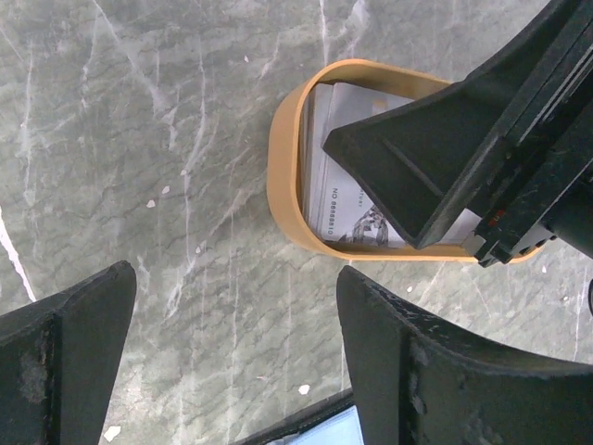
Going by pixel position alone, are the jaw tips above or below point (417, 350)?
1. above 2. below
1

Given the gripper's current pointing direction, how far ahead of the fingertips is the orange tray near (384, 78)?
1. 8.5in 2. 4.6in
2

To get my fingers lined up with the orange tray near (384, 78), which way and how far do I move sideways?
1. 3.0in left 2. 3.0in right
2

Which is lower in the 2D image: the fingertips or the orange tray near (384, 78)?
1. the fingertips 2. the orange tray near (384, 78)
1

